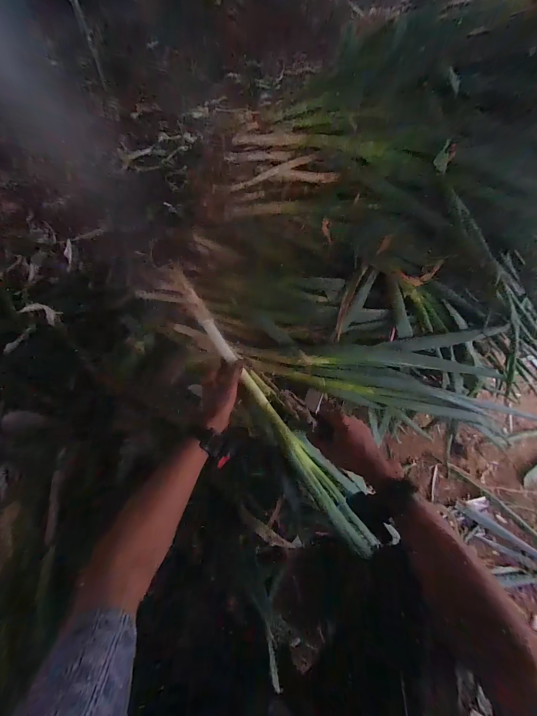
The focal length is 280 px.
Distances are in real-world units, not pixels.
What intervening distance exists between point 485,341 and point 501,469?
557mm

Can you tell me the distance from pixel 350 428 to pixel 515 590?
2.790ft

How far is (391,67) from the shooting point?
23.72 inches

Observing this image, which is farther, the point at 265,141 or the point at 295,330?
the point at 265,141

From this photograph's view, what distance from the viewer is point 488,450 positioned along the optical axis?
0.964 metres

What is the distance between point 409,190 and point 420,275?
0.631ft

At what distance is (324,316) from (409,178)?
354mm

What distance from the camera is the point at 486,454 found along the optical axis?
37.72 inches

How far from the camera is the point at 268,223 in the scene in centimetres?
80.7

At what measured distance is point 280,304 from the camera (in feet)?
2.363

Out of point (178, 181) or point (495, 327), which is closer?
point (495, 327)

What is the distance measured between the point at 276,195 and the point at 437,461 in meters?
0.968

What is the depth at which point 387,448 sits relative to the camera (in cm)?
92.3

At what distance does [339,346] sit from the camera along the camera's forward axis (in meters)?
0.694

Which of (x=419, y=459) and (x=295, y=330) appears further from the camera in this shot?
(x=419, y=459)

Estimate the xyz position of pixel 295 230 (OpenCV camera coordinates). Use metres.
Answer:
(0.074, -0.355, 0.786)

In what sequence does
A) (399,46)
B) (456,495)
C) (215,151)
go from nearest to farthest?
(399,46)
(215,151)
(456,495)

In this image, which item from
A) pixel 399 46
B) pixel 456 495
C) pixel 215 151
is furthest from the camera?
pixel 456 495

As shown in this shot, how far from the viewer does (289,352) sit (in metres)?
0.709

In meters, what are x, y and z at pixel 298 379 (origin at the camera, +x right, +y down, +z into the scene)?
(0.075, 0.052, 0.702)

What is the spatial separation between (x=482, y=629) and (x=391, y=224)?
96.6 cm

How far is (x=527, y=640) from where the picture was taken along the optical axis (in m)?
0.741

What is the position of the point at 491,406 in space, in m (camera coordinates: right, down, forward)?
(0.535, 0.116, 0.677)
